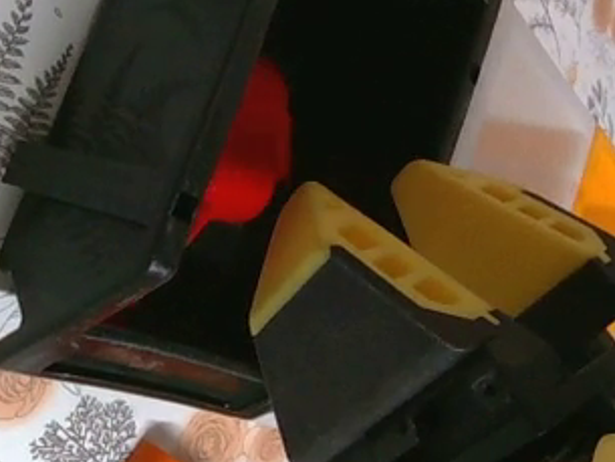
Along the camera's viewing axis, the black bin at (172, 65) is 21 centimetres out.
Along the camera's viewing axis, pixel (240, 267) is 31 centimetres out.
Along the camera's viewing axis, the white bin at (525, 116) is 33 centimetres out.
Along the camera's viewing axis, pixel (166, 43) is 21 centimetres out.
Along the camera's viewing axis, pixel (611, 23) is 60 centimetres out.
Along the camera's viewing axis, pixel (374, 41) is 31 centimetres out.
